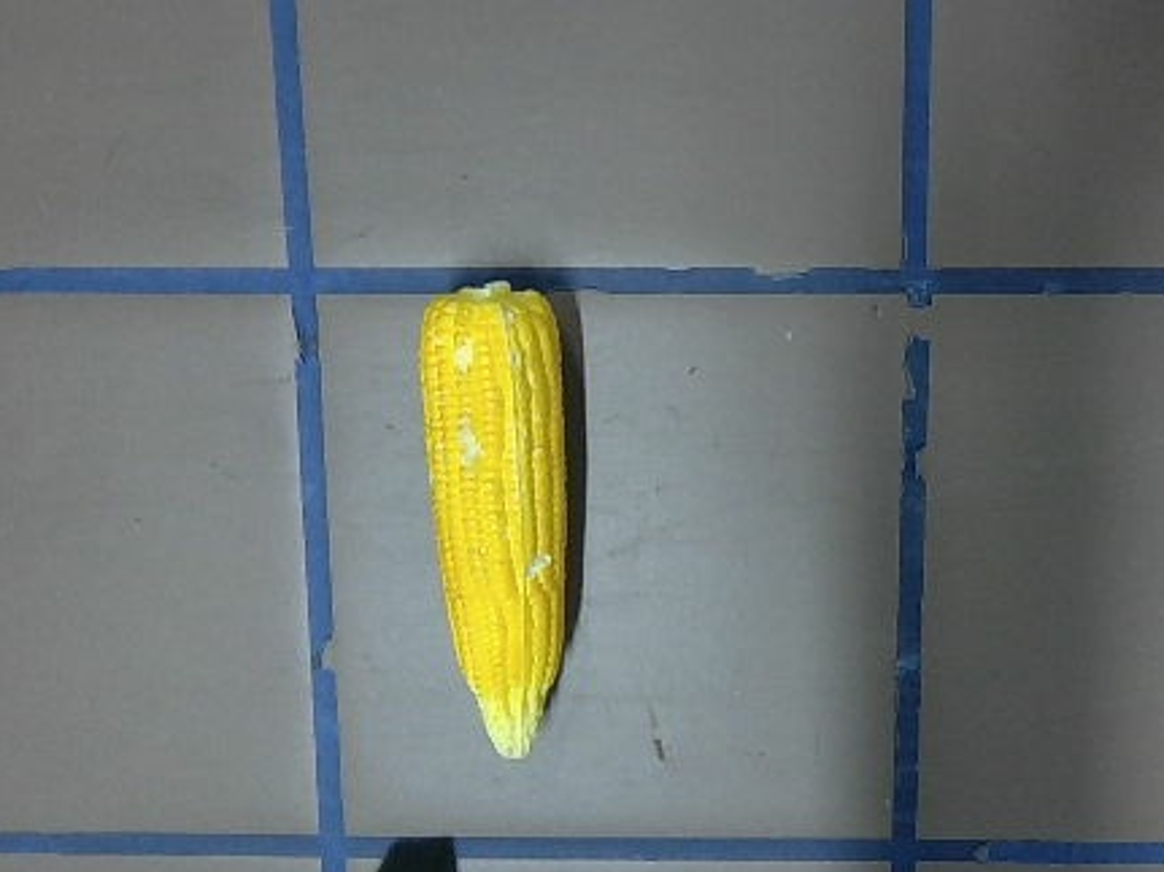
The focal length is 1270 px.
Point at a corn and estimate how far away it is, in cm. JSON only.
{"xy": [490, 341], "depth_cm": 39.0}
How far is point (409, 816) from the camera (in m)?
0.46
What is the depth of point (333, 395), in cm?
43.1
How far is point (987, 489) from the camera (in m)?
0.44
